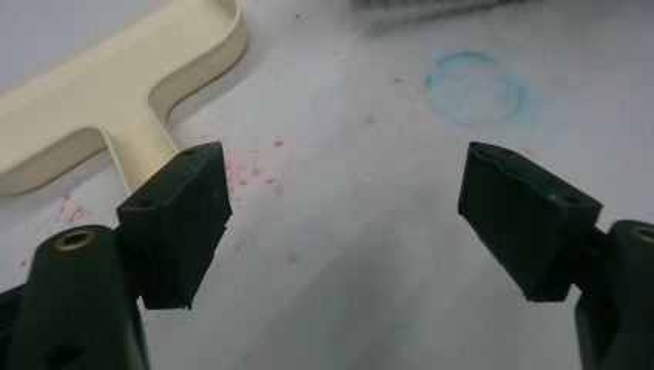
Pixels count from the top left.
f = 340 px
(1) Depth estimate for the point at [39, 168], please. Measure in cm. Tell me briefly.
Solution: The depth of the point at [39, 168] is 16.4 cm.
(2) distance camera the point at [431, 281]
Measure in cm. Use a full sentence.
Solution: The camera is separated from the point at [431, 281] by 12.4 cm.
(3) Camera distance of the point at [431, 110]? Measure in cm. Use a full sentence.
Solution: From the look of it, the point at [431, 110] is 16.0 cm from the camera.
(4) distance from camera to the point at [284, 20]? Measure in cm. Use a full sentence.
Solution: The distance from the camera to the point at [284, 20] comes out to 20.9 cm.
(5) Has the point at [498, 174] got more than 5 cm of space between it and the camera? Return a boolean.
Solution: true
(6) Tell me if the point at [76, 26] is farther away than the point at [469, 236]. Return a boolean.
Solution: true
